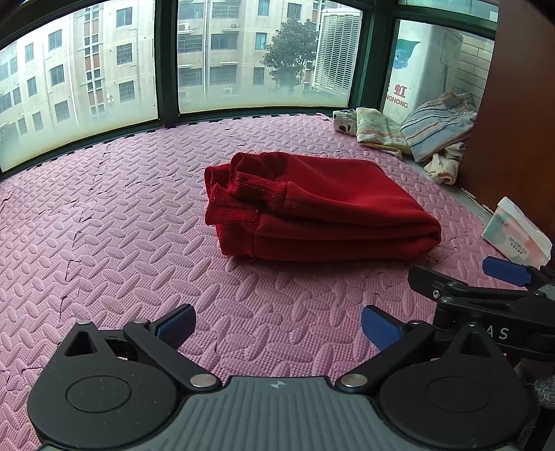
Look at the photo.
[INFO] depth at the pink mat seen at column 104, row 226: 282 mm
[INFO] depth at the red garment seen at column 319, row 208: 220 mm
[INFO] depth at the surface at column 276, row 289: 233 mm
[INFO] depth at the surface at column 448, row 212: 356 mm
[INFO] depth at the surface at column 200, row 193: 344 mm
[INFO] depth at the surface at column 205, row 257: 257 mm
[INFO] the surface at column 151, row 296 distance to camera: 215 mm
